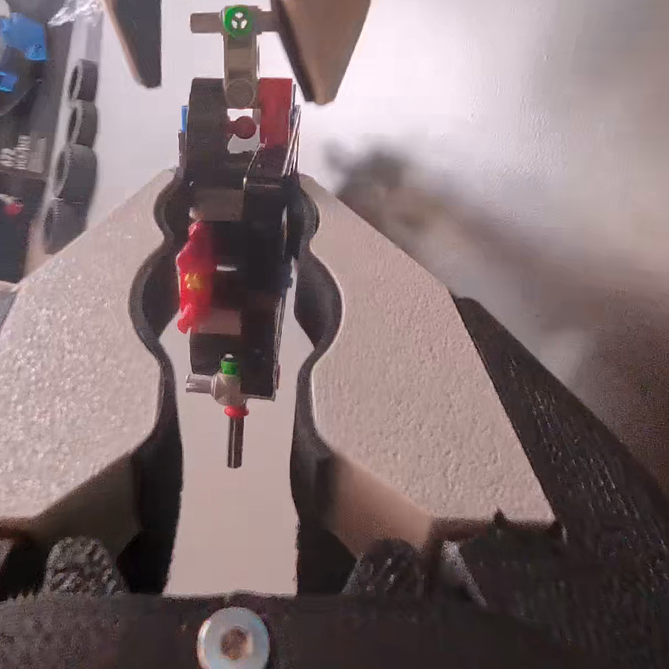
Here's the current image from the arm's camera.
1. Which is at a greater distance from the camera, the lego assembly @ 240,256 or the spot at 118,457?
the lego assembly @ 240,256
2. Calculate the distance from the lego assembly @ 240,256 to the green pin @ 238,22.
5.2 cm
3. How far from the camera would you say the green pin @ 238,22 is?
12.1 cm
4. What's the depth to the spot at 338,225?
11.2 cm
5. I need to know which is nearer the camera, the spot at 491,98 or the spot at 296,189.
the spot at 296,189
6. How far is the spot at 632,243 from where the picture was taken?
13.3 cm
